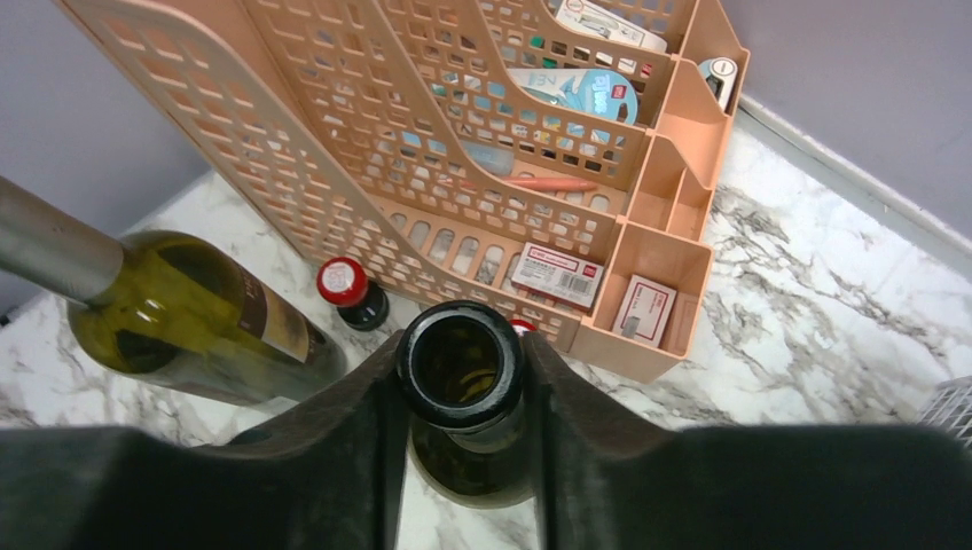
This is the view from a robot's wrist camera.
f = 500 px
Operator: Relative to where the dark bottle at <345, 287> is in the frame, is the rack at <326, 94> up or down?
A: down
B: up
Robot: B
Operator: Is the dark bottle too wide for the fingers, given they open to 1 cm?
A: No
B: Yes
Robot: B
